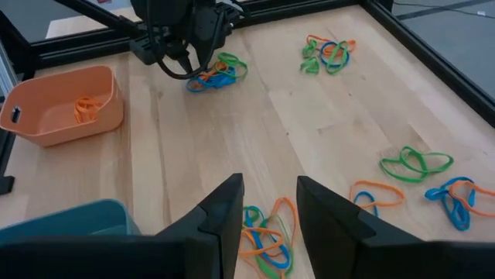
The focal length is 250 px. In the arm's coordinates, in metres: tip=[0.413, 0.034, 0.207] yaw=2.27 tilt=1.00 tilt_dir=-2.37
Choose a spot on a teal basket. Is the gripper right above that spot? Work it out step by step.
Teal basket: pixel (98, 218)
Going straight down, the gripper lands at: (277, 269)
Gap right in the picture: about -0.203 m
Gap up in the picture: about 0.048 m
Picture right, in the arm's axes = (cos(yaw), sin(yaw)) = (cos(2.27), sin(2.27)) = (-0.644, 0.765)
Picture up, in the arm's axes = (-sin(yaw), cos(yaw)) = (-0.765, -0.644)
Move = gap right * picture right + gap up * picture up = -0.203 * (-0.644, 0.765) + 0.048 * (-0.765, -0.644) = (0.094, -0.186) m
Goal = tip + move = (0.413, 0.034) + (0.094, -0.186) = (0.507, -0.152) m
Distance to move = sqrt(0.094^2 + (-0.186)^2) = 0.208 m
Lined up (within 0.02 m)? 0.208 >= 0.02, so no
